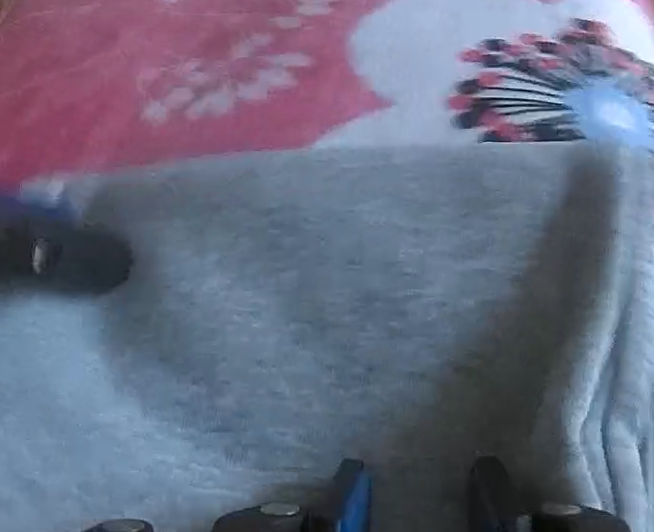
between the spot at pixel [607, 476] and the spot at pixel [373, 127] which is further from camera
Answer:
the spot at pixel [373, 127]
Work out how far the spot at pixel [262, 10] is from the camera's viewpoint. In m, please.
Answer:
~0.353m
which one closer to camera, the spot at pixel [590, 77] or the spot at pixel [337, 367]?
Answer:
the spot at pixel [337, 367]
